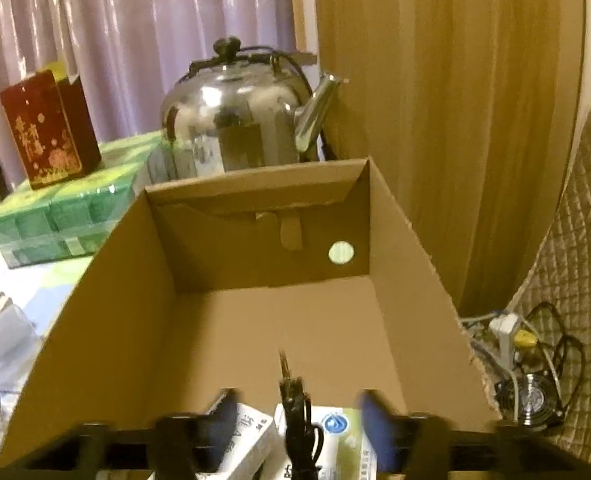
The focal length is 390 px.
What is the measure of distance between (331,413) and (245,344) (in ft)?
0.407

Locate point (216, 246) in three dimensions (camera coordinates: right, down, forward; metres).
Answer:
(-0.077, 0.005, 0.387)

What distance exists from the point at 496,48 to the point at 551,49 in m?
0.122

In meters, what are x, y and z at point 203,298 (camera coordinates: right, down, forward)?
(-0.096, 0.059, 0.407)

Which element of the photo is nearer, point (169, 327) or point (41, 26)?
point (169, 327)

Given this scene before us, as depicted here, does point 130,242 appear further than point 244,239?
No

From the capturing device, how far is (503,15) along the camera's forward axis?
537 millimetres

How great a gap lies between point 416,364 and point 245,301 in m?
0.202

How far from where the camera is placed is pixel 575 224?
574mm

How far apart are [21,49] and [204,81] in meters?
1.287

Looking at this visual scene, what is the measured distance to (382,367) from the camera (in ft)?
1.018

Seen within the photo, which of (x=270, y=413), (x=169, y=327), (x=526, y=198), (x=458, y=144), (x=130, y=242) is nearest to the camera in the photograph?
(x=270, y=413)

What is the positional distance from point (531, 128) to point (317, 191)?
537 millimetres

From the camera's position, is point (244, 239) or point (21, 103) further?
point (21, 103)

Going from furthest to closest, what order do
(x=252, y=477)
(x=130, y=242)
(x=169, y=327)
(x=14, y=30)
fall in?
(x=14, y=30) > (x=169, y=327) > (x=130, y=242) > (x=252, y=477)

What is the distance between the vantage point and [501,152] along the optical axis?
2.203 feet

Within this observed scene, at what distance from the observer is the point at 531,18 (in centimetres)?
53.4

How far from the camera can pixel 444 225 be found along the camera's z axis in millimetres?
753

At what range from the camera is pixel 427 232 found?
76.0 centimetres

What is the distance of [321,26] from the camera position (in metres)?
0.565

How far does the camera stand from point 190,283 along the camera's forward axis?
0.410 m

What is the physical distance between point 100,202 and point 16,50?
1325 millimetres

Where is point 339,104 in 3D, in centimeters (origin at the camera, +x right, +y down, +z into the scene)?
(7.0, -22.5, 63.0)
